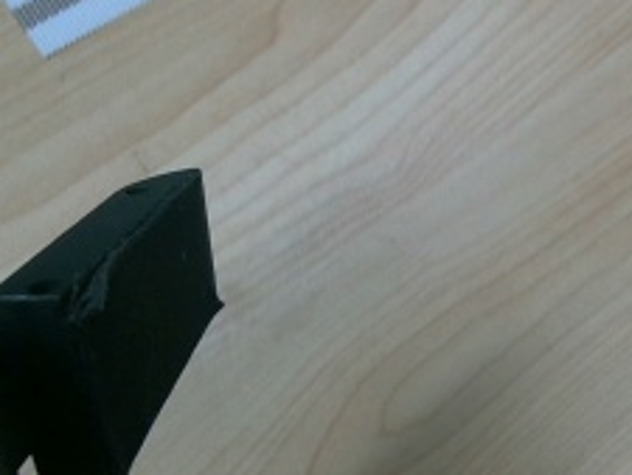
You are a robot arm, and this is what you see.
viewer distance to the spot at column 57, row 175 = 19.7 cm
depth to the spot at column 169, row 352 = 9.3 cm
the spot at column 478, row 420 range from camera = 14.9 cm
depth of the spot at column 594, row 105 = 17.7 cm
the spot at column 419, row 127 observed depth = 18.3 cm
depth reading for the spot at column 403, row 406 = 15.4 cm
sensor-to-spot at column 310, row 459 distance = 15.3 cm
